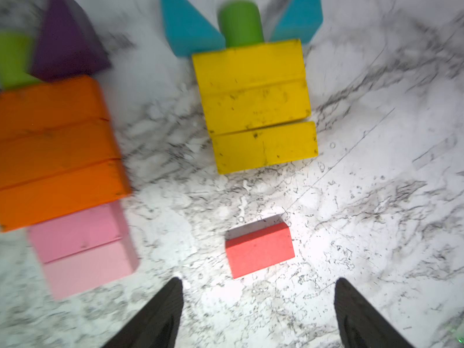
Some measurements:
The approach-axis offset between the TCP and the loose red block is 6.6 cm.
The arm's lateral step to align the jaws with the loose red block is 0.5 cm to the right.
